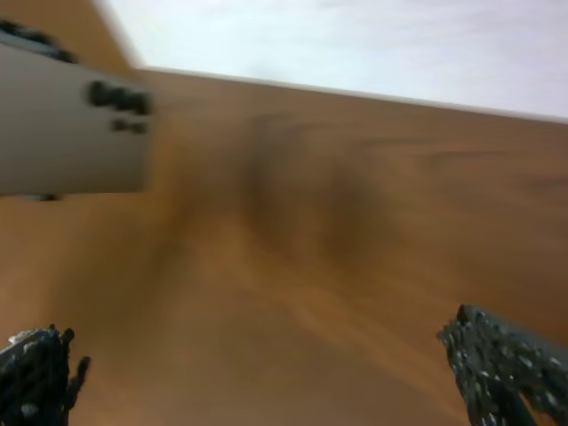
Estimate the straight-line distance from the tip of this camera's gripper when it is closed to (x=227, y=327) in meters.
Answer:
0.322

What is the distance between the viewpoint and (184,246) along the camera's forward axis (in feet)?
1.626

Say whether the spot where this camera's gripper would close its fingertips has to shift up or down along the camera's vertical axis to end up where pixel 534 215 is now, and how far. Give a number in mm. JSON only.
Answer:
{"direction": "up", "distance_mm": 32}

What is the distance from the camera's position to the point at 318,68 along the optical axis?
60.4 cm

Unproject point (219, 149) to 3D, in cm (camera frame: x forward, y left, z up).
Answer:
(61.4, 10.5, 10.2)

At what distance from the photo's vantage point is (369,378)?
333 mm

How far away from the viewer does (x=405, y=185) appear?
0.461 m

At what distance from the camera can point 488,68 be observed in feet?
1.520

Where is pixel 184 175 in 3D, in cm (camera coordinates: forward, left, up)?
(59.6, 15.9, 5.9)

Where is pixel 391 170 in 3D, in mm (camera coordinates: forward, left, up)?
(481, -128, 51)

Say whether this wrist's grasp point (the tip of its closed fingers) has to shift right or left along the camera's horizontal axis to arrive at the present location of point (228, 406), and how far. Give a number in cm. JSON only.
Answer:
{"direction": "left", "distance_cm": 4.1}

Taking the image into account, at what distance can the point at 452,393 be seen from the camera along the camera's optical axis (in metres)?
0.311

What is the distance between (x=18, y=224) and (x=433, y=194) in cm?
67.8

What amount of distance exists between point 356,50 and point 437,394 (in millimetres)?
434

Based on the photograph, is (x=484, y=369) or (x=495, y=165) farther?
(x=495, y=165)

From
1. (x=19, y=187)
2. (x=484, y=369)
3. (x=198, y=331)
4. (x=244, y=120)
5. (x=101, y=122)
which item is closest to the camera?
(x=484, y=369)

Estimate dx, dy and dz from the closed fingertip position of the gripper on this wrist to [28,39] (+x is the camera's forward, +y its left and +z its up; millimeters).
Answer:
(101, 130, 130)

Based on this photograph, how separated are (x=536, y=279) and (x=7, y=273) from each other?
68.9 cm

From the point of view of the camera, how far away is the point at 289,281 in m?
0.418

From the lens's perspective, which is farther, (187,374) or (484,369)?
(187,374)

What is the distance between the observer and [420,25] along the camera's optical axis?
1.531ft

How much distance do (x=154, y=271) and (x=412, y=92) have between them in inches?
16.63

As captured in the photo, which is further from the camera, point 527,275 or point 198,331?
point 198,331

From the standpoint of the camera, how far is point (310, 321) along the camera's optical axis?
1.249ft

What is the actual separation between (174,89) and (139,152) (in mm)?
612

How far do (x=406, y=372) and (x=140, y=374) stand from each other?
10.33 inches

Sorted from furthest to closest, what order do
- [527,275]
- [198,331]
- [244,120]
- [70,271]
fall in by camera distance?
1. [244,120]
2. [70,271]
3. [198,331]
4. [527,275]
